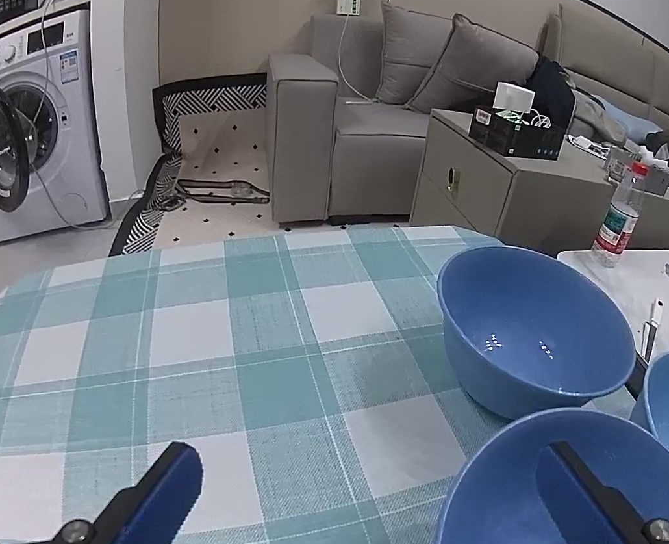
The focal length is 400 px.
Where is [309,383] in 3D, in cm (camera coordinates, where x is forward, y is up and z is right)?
(31.0, -8.9, -2.1)

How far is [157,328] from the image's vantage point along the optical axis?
348mm

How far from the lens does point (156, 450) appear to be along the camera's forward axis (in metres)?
0.249

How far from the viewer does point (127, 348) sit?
32.6cm

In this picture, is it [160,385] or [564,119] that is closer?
[160,385]

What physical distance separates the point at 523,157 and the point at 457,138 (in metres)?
0.194

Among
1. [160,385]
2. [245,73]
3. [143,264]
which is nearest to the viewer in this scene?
[160,385]

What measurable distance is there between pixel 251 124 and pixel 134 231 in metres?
0.836

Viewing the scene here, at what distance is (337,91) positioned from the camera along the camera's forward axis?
1.113 meters

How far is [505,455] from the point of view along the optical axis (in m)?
0.181

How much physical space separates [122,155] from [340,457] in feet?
4.748

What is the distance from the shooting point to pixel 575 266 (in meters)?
0.665

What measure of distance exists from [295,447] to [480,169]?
28.45 inches

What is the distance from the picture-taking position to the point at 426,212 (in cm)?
109.4

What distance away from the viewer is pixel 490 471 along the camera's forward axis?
0.577 ft

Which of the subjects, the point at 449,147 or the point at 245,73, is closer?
the point at 449,147

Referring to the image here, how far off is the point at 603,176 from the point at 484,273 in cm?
68.5

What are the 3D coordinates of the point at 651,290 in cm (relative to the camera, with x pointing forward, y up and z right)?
(63.8, -1.3, 65.6)

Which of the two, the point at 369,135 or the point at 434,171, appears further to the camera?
the point at 369,135

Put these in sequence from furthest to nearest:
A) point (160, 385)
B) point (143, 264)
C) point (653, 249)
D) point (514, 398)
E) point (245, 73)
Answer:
point (245, 73) → point (653, 249) → point (143, 264) → point (160, 385) → point (514, 398)

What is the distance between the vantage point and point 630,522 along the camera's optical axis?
0.178ft

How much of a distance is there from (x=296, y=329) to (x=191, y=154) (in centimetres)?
178.5

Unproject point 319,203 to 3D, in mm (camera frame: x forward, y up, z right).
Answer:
(1349, 236, -51)
